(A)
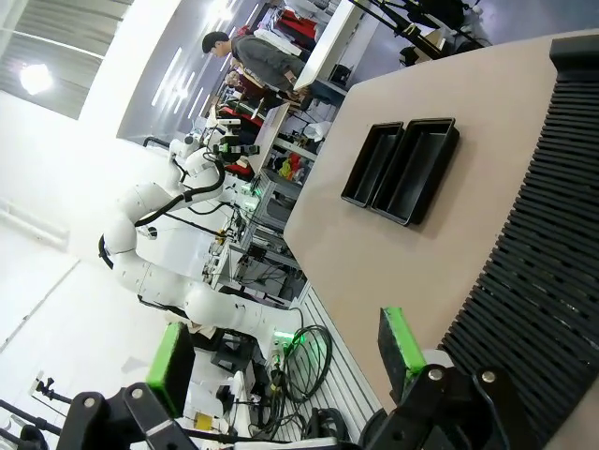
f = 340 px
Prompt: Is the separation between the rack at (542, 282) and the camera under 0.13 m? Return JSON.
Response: {"estimate": false}

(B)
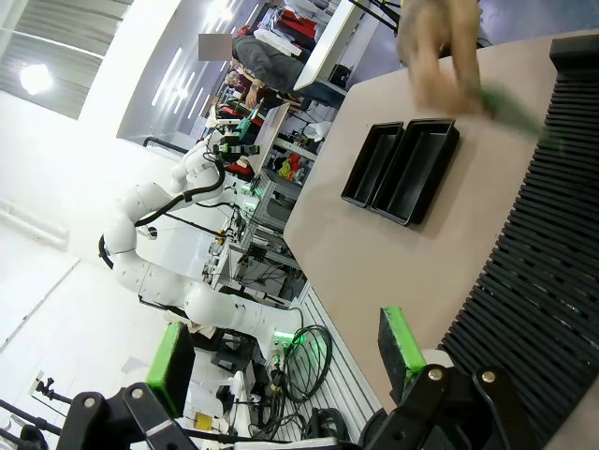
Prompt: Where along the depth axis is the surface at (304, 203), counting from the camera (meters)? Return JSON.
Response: {"estimate_m": 1.11}

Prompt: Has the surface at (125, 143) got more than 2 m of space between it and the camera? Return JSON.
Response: {"estimate": true}

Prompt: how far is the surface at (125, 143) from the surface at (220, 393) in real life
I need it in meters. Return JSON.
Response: {"estimate_m": 3.51}

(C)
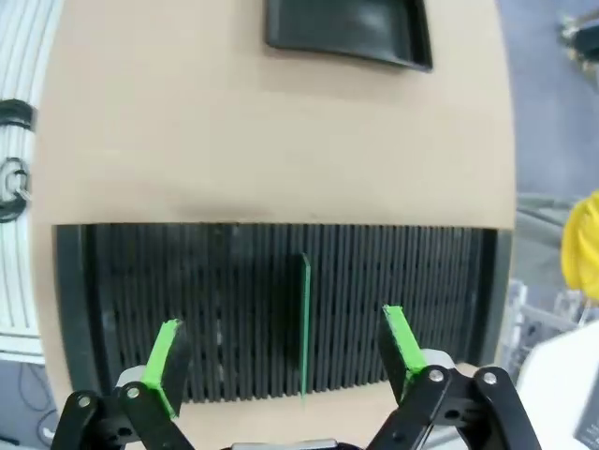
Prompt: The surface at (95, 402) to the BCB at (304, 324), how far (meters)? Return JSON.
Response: {"estimate_m": 0.23}

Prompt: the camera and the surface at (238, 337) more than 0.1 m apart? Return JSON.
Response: {"estimate": true}

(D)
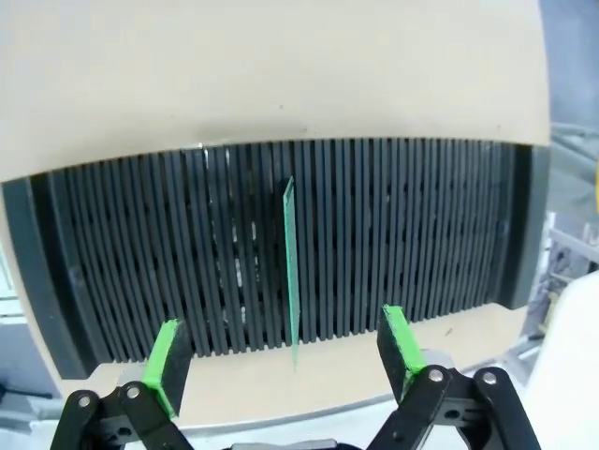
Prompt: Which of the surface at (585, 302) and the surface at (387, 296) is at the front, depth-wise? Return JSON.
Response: {"estimate": "surface at (387, 296)"}

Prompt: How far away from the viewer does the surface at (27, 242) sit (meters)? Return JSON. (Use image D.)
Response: {"estimate_m": 0.20}

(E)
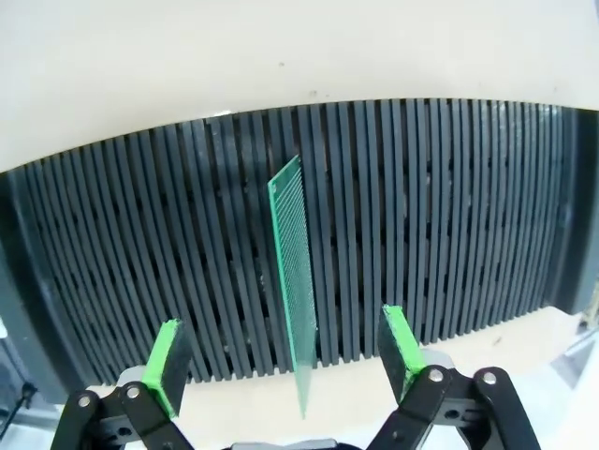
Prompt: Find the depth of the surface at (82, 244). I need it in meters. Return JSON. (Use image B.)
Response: {"estimate_m": 3.82}

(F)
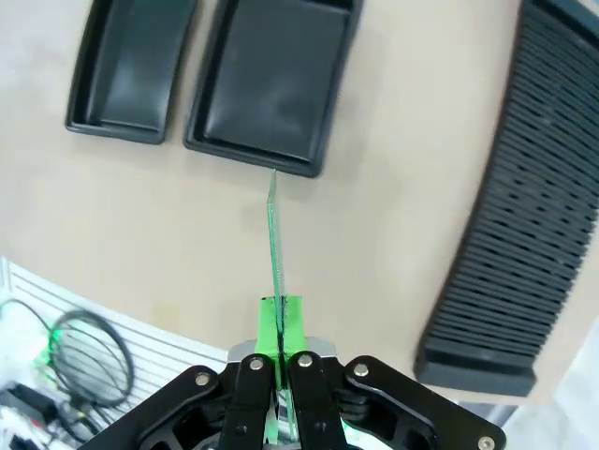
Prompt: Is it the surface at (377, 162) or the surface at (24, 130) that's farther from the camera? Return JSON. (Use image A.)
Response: {"estimate": "surface at (24, 130)"}

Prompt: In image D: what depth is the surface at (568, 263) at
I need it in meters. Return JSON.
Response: {"estimate_m": 1.40}

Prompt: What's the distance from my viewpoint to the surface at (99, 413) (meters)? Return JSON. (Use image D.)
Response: {"estimate_m": 0.08}

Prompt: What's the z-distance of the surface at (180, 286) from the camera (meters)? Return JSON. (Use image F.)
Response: {"estimate_m": 0.38}

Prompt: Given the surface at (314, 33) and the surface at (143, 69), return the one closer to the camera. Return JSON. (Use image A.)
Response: {"estimate": "surface at (143, 69)"}

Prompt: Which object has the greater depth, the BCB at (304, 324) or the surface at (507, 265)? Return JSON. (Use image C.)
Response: {"estimate": "surface at (507, 265)"}

